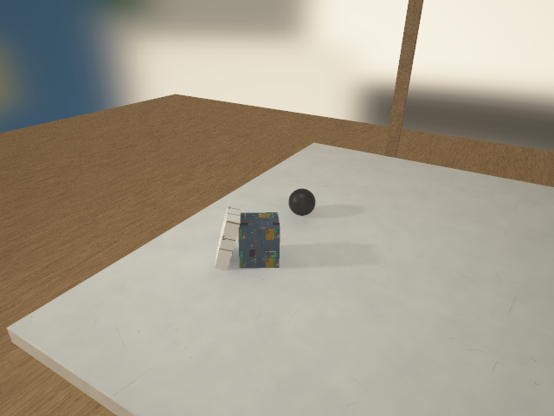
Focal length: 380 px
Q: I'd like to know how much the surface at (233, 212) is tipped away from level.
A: 15°.
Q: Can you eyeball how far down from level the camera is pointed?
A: 27°.
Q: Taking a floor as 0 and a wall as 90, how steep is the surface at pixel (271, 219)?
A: 0°.
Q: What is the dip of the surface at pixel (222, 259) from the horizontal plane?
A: 90°.
